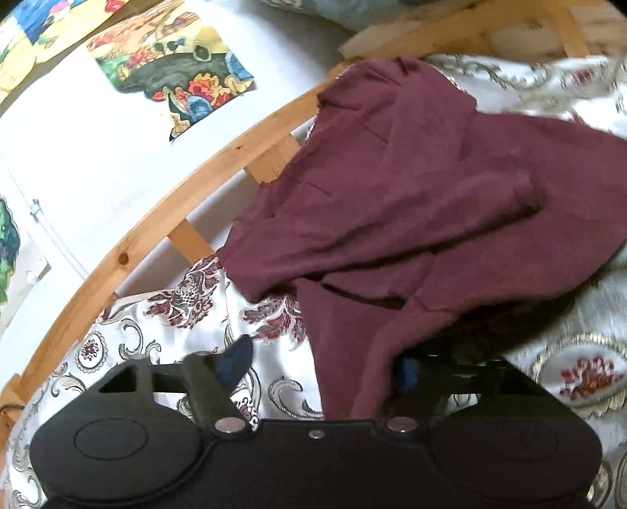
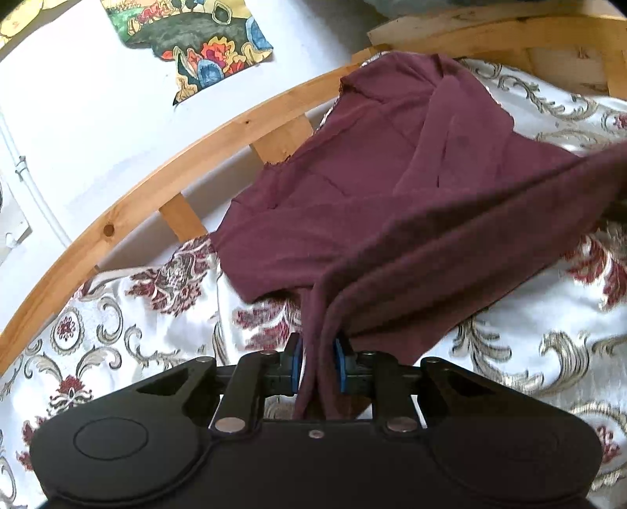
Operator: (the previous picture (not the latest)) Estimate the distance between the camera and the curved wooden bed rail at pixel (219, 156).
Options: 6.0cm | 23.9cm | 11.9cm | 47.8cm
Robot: 47.8cm
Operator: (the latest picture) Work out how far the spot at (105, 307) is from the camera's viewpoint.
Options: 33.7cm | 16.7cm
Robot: 33.7cm
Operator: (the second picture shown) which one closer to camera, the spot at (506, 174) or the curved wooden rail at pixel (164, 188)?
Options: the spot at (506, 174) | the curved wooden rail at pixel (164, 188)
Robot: the spot at (506, 174)
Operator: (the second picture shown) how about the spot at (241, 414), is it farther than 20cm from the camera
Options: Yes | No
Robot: No
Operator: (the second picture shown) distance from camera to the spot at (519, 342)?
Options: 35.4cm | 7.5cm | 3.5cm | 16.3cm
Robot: 16.3cm
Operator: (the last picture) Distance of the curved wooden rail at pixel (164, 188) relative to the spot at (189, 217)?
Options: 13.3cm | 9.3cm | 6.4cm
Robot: 6.4cm
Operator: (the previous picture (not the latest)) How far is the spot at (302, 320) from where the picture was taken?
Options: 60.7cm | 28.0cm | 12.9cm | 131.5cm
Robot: 28.0cm
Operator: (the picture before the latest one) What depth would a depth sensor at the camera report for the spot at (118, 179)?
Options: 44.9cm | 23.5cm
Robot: 44.9cm
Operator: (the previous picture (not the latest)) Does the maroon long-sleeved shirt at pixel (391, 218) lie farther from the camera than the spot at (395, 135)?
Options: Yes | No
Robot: No
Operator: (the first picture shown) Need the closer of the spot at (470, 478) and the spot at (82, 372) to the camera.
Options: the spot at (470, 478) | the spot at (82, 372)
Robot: the spot at (470, 478)
